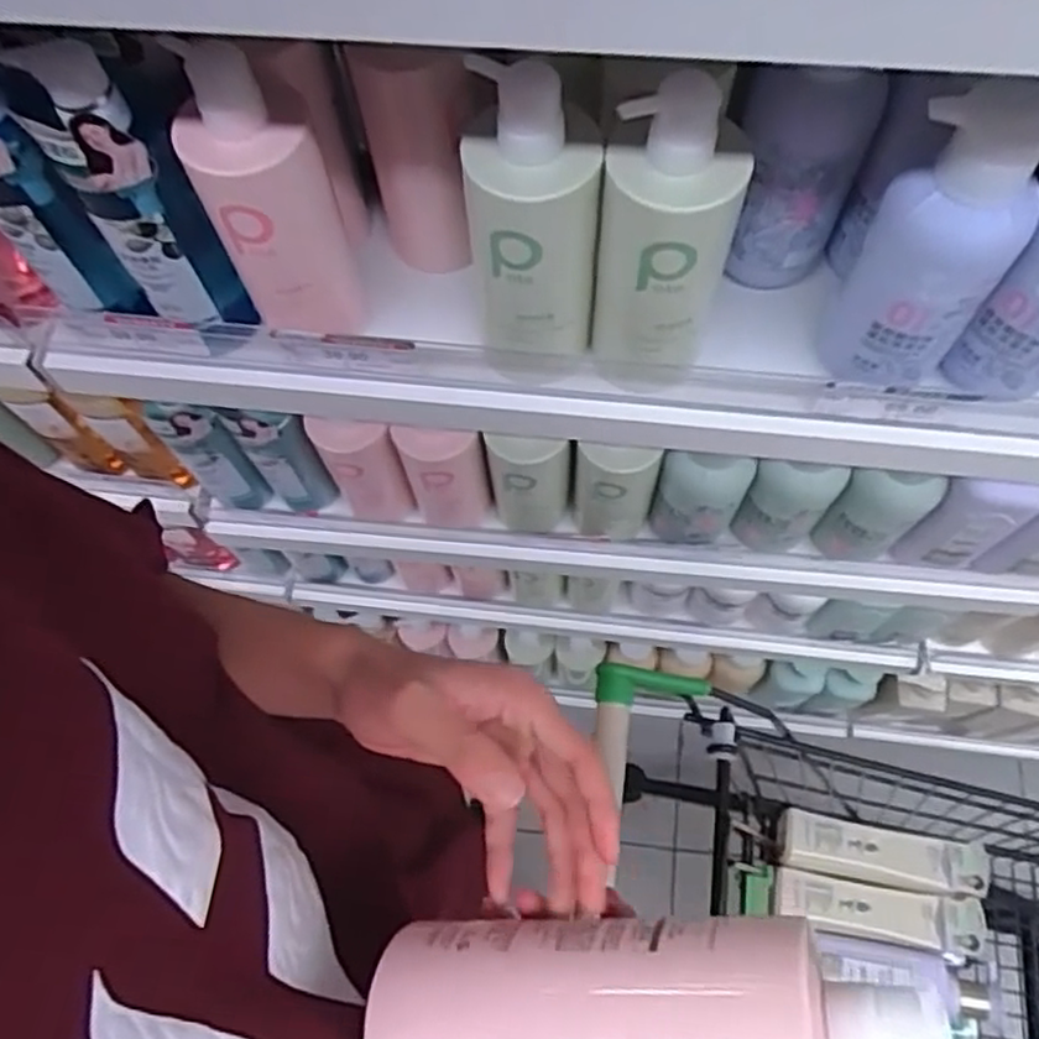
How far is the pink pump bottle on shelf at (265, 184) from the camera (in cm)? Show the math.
Edges: (198, 41), (331, 333)
True size ≈ 19.7 cm
Size in the image = √((331 - 198)² + (333 - 41)²) = 321 px
Focal length ≈ 830 px
Distance from the camera = focal length × true size / size in the image = 830 × 19.7 / 321 = 50.9 cm
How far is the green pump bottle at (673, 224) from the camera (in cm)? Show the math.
Edges: (686, 67), (663, 382)
True size ≈ 19.4 cm
Size in the image = √((686 - 663)² + (382 - 67)²) = 316 px
Distance from the camera = focal length × true size / size in the image = 830 × 19.4 / 316 = 51.0 cm
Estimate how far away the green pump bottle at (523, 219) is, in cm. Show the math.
Edges: (537, 58), (516, 377)
True size ≈ 19.8 cm
Size in the image = √((537 - 516)² + (377 - 58)²) = 320 px
Distance from the camera = focal length × true size / size in the image = 830 × 19.8 / 320 = 51.4 cm
